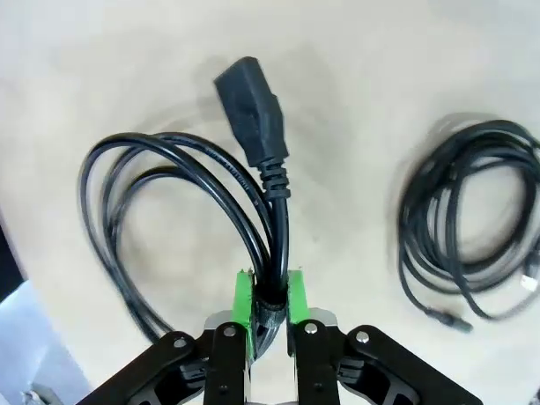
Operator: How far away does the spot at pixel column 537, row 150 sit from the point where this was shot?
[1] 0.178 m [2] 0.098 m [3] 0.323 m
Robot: 1
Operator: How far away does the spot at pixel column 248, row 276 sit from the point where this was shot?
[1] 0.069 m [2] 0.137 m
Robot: 2
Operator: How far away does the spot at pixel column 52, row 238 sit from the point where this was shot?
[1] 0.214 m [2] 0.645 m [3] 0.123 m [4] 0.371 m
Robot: 1
